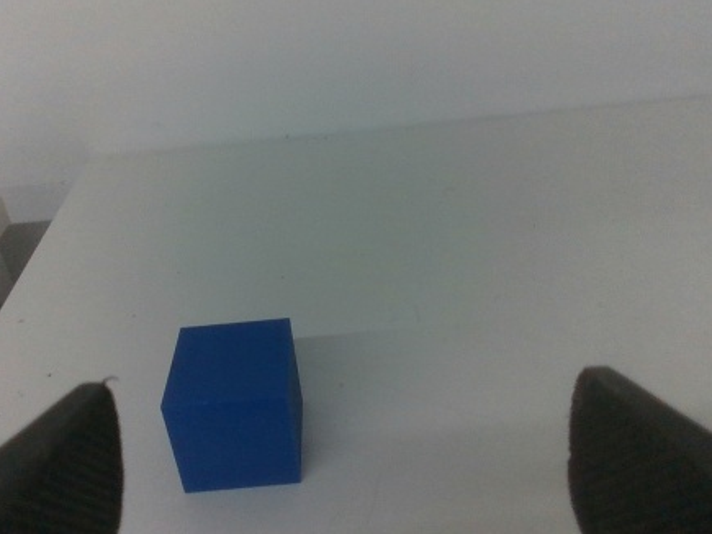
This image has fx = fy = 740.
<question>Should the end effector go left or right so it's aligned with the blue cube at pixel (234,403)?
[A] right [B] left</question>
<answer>[B]</answer>
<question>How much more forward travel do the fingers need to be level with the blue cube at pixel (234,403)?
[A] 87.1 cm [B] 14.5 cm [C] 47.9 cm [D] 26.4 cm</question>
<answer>[B]</answer>
